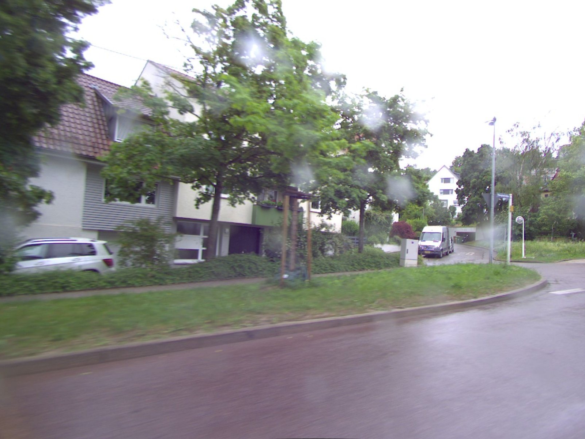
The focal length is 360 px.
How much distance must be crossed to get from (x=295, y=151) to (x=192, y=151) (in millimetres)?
4166

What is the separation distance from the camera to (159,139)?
11.5m

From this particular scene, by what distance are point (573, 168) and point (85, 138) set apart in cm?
4232

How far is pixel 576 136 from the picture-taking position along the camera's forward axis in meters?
33.7

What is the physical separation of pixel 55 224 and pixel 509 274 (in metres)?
16.0

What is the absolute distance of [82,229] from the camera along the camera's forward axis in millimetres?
15840

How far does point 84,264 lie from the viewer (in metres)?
11.8

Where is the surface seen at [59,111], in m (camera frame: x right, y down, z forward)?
(-5.47, -2.44, 8.93)

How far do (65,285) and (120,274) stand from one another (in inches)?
47.6

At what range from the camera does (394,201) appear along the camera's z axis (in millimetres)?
17367

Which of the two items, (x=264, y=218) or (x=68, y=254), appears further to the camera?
(x=264, y=218)

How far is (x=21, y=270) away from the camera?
9412 mm

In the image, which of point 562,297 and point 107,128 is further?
point 107,128

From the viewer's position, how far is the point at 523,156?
1721 inches

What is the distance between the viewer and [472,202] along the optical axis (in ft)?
174

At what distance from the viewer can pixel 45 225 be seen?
1452 cm

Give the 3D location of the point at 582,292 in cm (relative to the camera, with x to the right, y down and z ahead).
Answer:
(666, 160, 781)

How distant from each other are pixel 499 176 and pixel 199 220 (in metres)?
47.7

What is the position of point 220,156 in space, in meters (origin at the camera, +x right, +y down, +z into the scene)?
(-2.14, -1.82, 10.99)

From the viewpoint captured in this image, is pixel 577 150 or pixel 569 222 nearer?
pixel 577 150

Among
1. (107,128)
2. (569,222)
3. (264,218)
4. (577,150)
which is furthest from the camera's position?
(569,222)

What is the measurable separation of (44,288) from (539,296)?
37.1 ft

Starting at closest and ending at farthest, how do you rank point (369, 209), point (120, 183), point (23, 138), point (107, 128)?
point (23, 138) < point (120, 183) < point (107, 128) < point (369, 209)
